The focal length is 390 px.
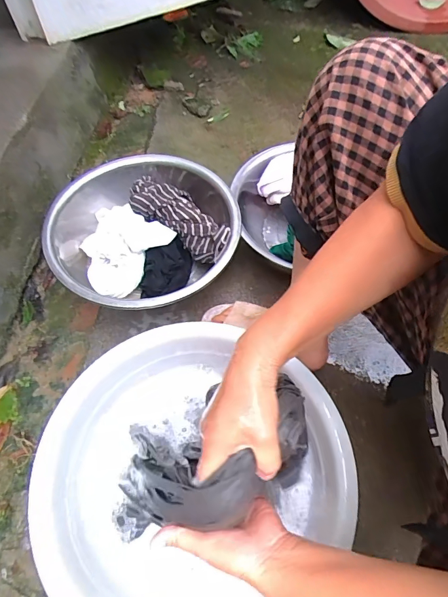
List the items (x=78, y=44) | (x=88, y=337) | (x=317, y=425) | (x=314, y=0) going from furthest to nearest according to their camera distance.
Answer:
(x=314, y=0), (x=78, y=44), (x=88, y=337), (x=317, y=425)

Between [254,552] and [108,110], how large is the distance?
3.939ft

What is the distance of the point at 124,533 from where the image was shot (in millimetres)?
530

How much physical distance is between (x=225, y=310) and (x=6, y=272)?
442 mm

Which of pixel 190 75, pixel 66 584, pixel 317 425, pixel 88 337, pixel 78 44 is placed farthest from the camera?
pixel 190 75

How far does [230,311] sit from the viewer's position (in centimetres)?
75.8

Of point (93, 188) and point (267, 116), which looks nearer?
point (93, 188)

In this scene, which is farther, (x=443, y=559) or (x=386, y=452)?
(x=386, y=452)

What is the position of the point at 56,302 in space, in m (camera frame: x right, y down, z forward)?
(-0.351, 0.009, 0.819)

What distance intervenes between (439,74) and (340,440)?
0.422m

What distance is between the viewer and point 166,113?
3.760ft

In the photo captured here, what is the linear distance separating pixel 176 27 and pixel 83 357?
120.4cm

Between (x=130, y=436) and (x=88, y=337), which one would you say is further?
(x=88, y=337)

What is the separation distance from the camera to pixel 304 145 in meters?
0.464

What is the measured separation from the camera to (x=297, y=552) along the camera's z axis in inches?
13.82

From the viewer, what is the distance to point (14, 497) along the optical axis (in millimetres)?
622

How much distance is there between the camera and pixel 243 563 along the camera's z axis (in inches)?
13.88

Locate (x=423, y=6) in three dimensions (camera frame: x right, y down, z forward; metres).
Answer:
(0.674, -0.989, 1.319)

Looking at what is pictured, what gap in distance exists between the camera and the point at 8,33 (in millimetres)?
1024

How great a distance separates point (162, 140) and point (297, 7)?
90.4 centimetres

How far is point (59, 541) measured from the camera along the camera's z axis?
46.7 centimetres

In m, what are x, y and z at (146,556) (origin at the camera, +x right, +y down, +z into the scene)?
(-0.102, 0.340, 0.513)

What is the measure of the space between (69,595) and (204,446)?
10.07 inches
